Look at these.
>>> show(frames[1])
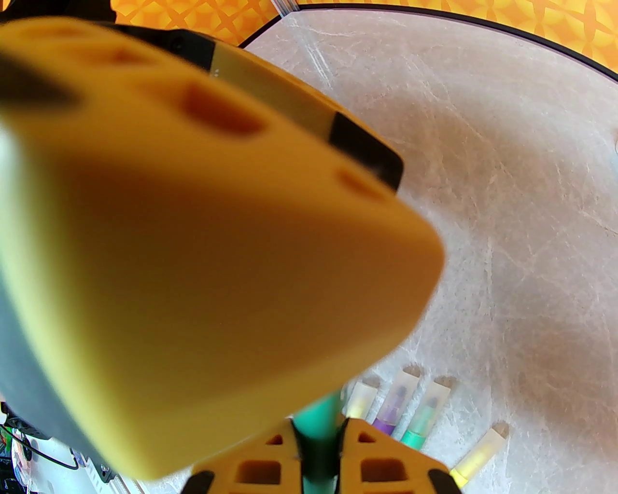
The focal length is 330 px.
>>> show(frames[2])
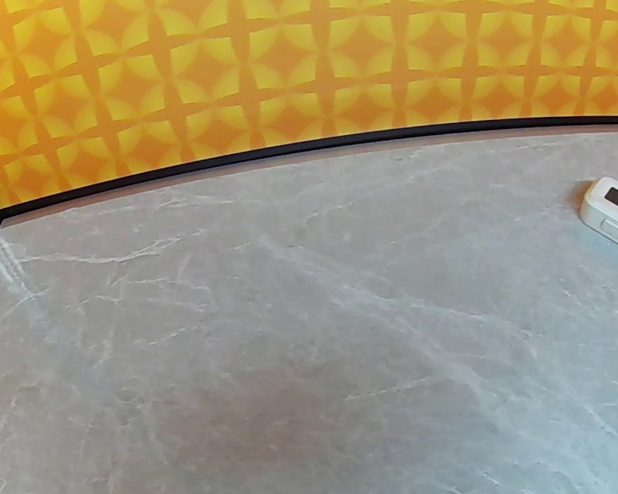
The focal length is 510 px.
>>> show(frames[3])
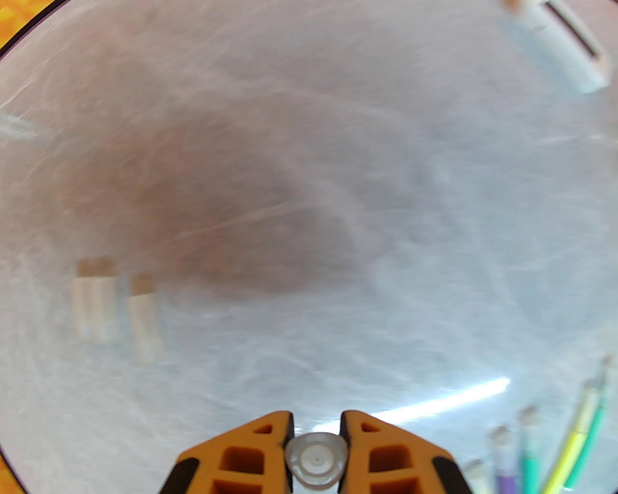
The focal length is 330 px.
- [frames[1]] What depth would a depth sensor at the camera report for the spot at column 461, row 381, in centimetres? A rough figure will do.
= 19
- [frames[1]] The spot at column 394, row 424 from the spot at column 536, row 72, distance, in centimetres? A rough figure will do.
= 38
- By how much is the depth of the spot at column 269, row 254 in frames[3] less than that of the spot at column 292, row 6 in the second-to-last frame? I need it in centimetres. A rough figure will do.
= 28
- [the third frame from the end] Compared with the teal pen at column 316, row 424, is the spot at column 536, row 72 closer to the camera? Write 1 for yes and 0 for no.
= 0
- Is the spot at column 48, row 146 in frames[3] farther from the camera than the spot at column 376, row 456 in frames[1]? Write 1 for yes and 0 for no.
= 1
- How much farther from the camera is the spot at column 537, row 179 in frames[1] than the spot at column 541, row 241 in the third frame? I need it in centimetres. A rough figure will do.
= 6
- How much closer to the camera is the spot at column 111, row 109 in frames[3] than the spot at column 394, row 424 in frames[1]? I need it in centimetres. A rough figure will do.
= 4
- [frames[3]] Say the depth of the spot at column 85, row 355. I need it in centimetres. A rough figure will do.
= 16
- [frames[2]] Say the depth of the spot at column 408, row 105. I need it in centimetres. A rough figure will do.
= 52
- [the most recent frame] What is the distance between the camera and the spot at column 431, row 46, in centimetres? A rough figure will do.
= 14
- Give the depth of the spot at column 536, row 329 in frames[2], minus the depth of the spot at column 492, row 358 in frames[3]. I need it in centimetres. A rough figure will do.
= 19
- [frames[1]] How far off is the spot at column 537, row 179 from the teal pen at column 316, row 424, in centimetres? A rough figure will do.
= 25
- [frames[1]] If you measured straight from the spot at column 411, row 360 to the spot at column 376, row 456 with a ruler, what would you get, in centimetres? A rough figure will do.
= 15
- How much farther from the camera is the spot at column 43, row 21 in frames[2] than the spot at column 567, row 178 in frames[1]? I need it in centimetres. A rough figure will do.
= 20
